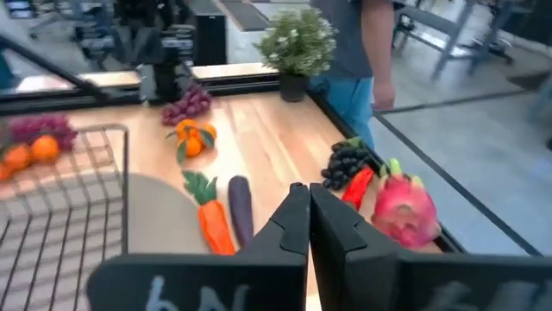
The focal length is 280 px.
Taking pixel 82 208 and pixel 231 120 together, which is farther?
pixel 231 120

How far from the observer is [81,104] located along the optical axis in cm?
63.4

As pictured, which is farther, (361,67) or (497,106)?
(497,106)

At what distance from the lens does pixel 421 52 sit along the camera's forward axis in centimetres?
395.8

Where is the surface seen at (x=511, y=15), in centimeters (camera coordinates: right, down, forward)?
(281.0, -166.2, 326.9)

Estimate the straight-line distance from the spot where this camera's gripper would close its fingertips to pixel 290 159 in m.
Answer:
0.45

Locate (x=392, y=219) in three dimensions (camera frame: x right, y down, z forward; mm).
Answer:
(162, 87, 382)

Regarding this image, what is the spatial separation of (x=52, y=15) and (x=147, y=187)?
346.6 centimetres

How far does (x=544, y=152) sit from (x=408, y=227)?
2.72 m

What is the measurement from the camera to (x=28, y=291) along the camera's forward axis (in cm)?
32.9

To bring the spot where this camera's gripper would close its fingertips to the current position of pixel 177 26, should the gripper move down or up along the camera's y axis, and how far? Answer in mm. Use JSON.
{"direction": "up", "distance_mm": 247}

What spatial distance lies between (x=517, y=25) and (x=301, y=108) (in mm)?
4064

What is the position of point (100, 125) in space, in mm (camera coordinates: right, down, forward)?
(-376, -66, 601)

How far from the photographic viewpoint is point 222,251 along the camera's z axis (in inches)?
14.36

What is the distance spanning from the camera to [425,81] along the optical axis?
313.0 centimetres

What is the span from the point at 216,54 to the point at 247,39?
1.23 m

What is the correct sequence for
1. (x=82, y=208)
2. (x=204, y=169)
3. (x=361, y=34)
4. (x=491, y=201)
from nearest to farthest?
(x=82, y=208) → (x=204, y=169) → (x=361, y=34) → (x=491, y=201)

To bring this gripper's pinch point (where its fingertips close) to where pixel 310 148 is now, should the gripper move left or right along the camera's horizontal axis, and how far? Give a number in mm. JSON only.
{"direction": "right", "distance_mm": 66}

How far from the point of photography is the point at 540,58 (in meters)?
4.13

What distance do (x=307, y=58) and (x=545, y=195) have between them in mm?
2144

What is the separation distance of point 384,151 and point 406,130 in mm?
452

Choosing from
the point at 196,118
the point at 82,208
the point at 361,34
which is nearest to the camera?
the point at 82,208

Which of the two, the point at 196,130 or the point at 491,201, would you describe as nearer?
the point at 196,130

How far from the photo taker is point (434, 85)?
3.04 meters

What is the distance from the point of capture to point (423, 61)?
11.963 ft

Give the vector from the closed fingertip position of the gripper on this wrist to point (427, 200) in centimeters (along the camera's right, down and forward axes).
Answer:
(20.4, 4.4, 28.0)

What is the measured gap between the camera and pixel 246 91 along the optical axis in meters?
0.76
